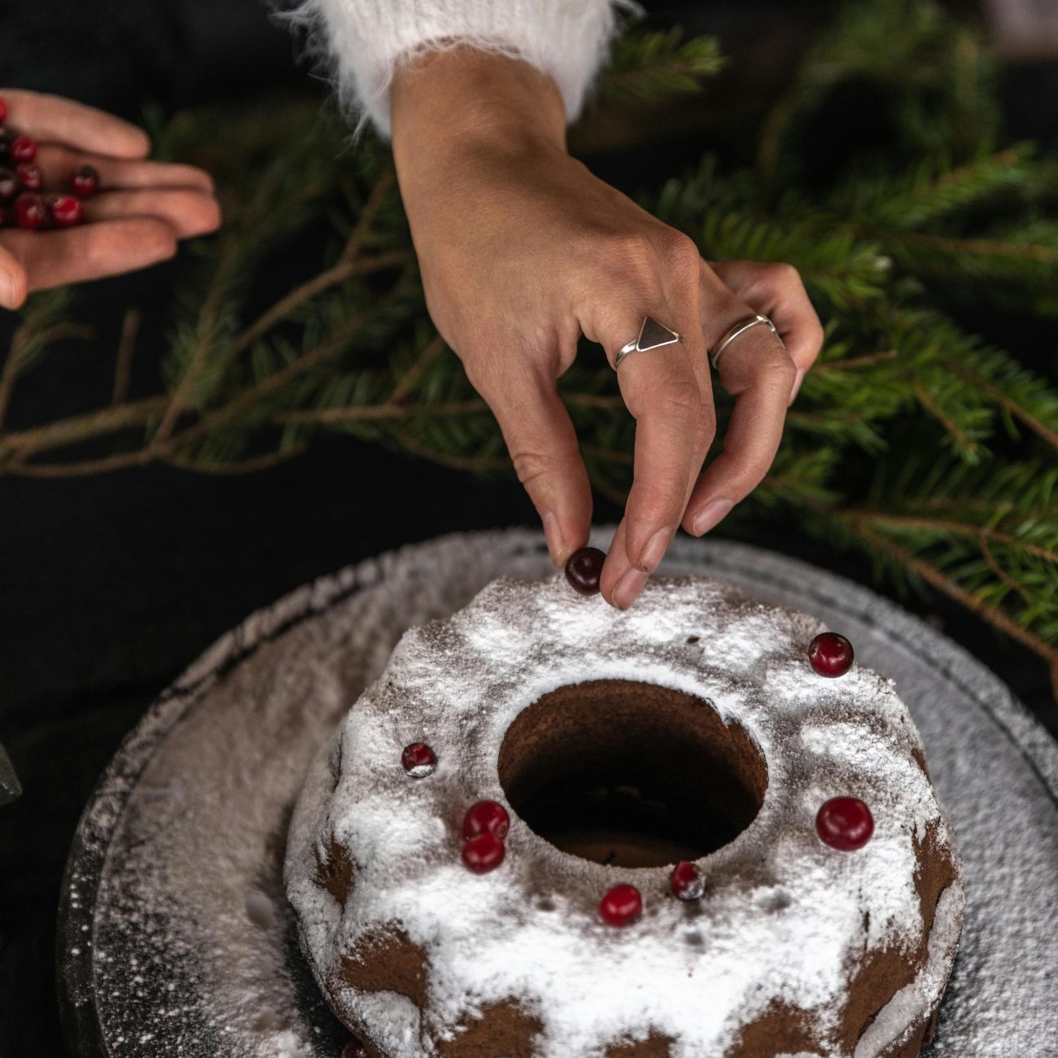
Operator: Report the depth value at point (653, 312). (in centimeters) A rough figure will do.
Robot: 43 cm from the camera.
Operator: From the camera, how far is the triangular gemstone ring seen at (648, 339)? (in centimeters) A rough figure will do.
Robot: The depth is 42 cm.
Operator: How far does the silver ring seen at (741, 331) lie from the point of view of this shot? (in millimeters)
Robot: Maybe 468 mm.
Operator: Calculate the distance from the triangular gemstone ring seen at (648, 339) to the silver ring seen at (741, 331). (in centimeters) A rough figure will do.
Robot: They're about 5 cm apart.
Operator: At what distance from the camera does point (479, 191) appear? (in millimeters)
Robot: Somewhere near 468 mm.
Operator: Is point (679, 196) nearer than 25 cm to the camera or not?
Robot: no
